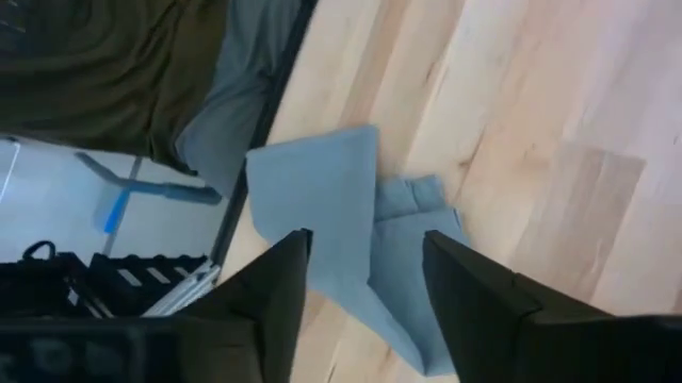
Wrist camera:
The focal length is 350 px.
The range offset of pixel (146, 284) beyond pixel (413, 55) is 20.0 centimetres.
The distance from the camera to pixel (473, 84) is 25.7 centimetres.
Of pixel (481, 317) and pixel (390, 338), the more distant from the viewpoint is pixel (390, 338).
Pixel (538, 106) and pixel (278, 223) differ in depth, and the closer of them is pixel (538, 106).
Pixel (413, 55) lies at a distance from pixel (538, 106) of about 10.6 centimetres.
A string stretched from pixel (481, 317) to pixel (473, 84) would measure 22.5 centimetres.
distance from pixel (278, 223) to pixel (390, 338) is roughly 13.1 centimetres
